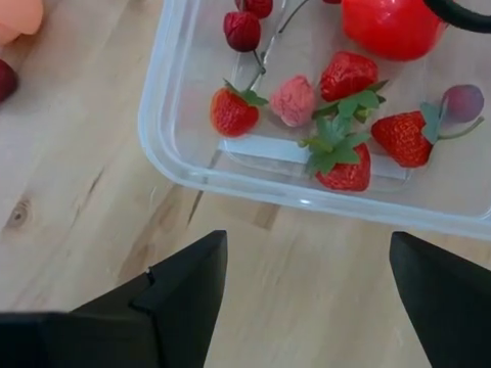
Jaw opening for the strawberry at pixel column 349, row 77?
=> 3.1 centimetres
whats closer to the camera the tupperware at pixel column 474, row 195 or the strawberry at pixel column 349, row 77
=> The strawberry
